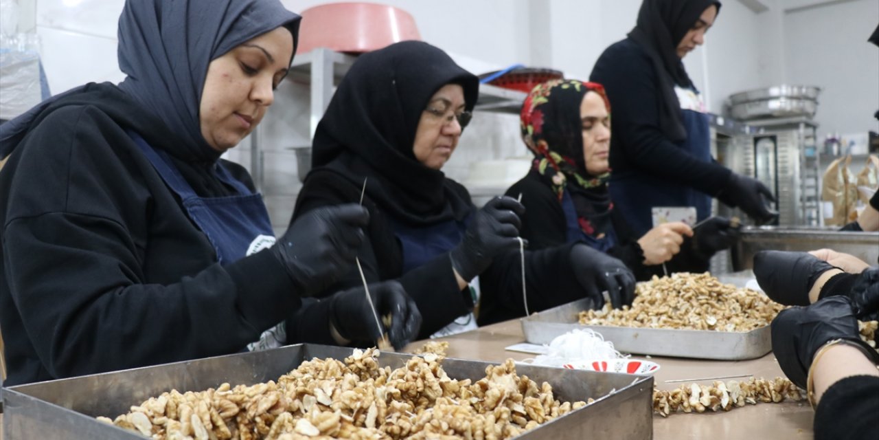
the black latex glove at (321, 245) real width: 0.11m
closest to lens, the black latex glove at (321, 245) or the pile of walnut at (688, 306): The black latex glove
